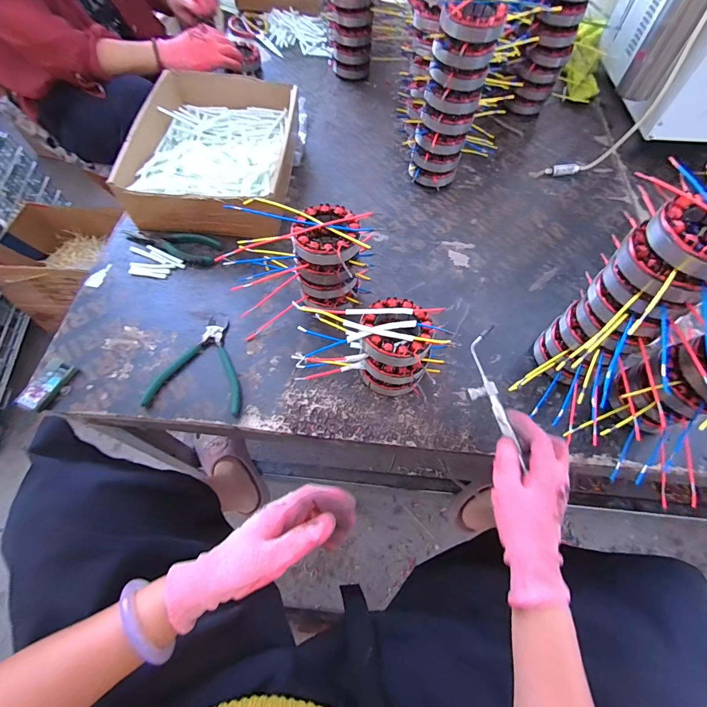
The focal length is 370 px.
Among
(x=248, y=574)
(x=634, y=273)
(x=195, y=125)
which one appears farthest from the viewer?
(x=195, y=125)

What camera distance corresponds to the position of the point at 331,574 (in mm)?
878

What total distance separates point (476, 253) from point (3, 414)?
1191 millimetres

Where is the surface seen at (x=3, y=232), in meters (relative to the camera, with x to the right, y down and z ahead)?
(-0.961, -0.330, 1.009)

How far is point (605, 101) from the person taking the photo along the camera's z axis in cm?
83.8

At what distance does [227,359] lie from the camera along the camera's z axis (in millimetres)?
507

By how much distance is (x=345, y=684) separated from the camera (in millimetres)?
396

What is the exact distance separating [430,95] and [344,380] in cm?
47.6

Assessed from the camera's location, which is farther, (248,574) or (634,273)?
(634,273)

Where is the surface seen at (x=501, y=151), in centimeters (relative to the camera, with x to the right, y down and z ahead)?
(30.9, -42.1, 76.9)

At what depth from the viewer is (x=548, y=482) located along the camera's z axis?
1.105 ft

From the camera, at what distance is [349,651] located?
436 millimetres

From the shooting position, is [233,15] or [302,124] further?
[233,15]

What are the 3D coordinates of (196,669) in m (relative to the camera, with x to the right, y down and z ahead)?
(-0.161, 0.323, 0.376)

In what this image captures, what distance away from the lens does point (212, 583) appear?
1.013 feet

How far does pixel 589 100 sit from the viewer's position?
2.760ft

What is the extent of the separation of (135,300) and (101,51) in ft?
1.79

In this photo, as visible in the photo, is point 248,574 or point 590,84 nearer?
point 248,574

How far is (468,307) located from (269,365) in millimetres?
319

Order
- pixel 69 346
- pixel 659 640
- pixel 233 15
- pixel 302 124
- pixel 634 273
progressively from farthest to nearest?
pixel 233 15 → pixel 302 124 → pixel 69 346 → pixel 659 640 → pixel 634 273

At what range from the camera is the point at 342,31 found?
80.1 centimetres

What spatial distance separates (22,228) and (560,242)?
4.370ft

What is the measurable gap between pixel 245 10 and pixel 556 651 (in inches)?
54.68
